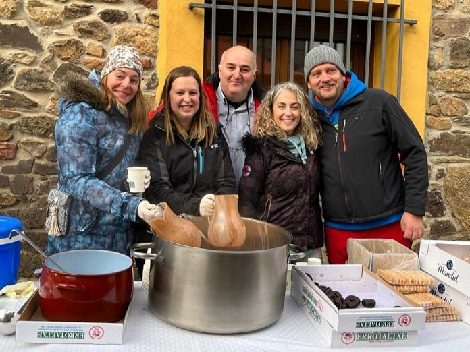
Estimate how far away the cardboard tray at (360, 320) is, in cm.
139.4
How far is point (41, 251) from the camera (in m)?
1.388
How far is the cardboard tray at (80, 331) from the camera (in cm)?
132.7
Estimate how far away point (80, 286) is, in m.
1.354
